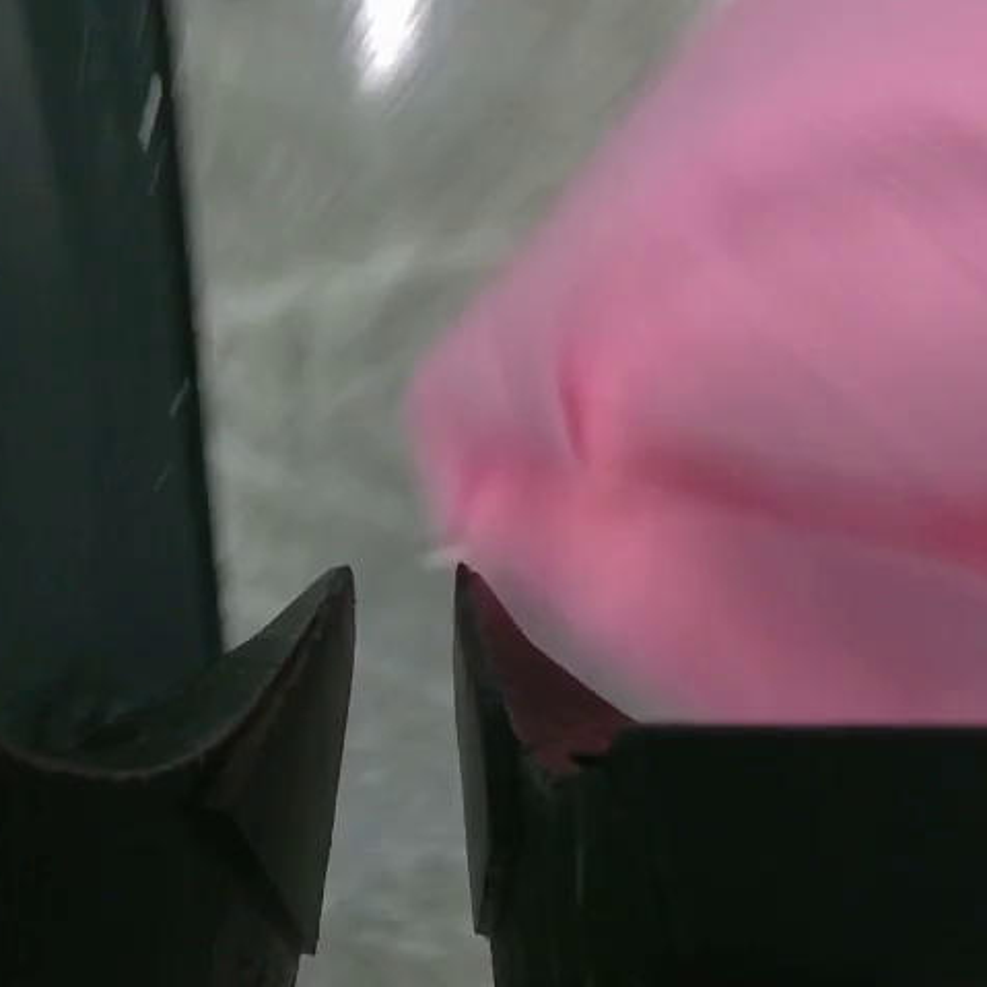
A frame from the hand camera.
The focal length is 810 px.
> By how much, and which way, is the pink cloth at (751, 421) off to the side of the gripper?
8.7 centimeters right.
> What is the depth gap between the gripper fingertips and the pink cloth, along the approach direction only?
That'd be 6.5 centimeters.
